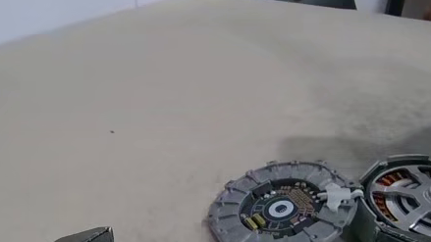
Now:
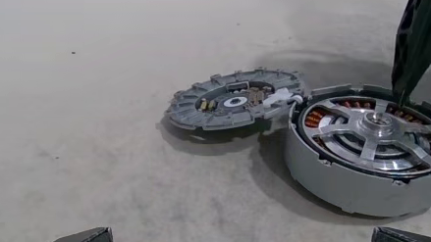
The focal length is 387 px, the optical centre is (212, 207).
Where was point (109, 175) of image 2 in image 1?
out of view
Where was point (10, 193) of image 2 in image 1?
out of view
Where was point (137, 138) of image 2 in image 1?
[181, 225]
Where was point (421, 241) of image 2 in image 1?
on the gripper
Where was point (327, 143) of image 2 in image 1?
moved
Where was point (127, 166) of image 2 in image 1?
out of view
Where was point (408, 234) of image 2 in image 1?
on the gripper
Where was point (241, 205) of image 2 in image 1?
out of view
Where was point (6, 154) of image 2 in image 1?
out of view
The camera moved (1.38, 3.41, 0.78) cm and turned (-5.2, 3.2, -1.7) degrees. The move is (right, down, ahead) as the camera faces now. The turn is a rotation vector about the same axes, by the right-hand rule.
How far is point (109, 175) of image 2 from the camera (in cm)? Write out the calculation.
In image 1: out of view, so can't triangulate
Depth ≈ 23.4 cm
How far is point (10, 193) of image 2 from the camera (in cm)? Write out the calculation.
In image 1: out of view, so can't triangulate
Depth ≈ 22.4 cm
